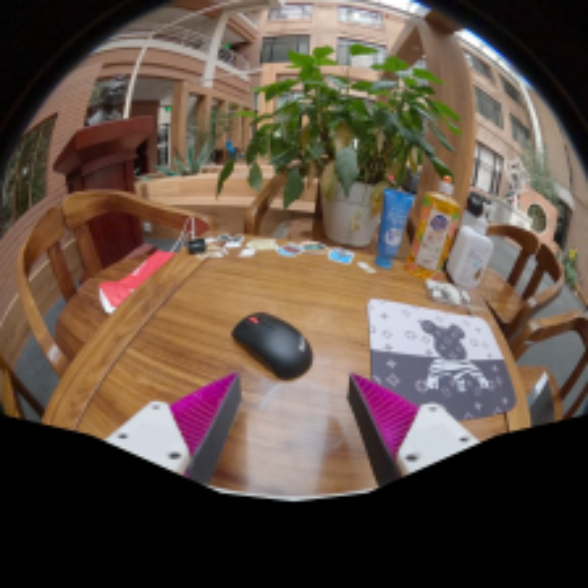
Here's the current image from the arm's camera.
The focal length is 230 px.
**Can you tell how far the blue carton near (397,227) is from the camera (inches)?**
15.7in or so.

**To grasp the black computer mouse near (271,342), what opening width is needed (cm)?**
Something like 5.2cm.

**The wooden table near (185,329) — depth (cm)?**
27.4cm, roughly.

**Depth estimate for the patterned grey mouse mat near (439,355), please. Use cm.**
The depth is 26.1cm.

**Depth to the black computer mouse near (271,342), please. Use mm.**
239mm, roughly.

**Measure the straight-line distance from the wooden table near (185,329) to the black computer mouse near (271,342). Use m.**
Somewhere around 0.124m.

